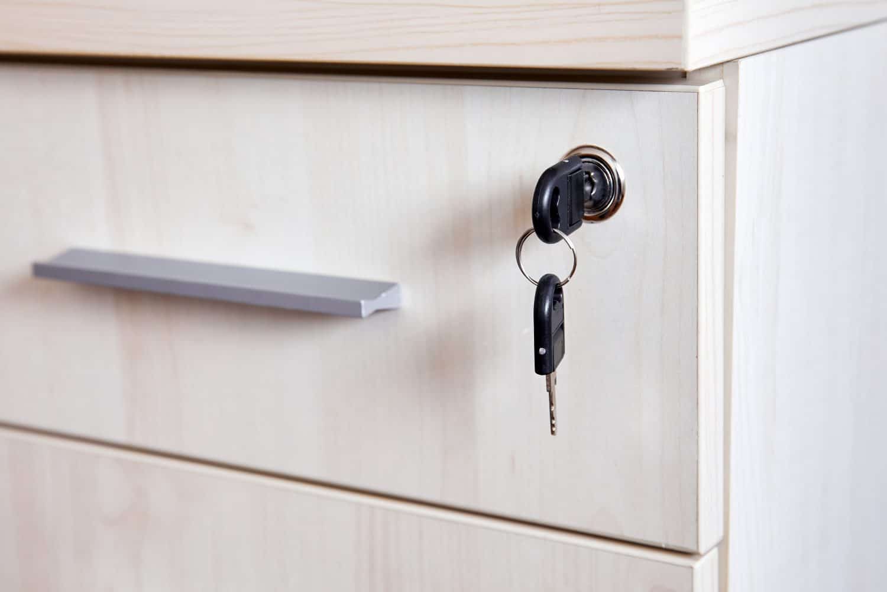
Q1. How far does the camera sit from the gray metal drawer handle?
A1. 50.3 cm

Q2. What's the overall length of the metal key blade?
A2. 1.8 cm

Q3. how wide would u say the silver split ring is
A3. 1.9 cm

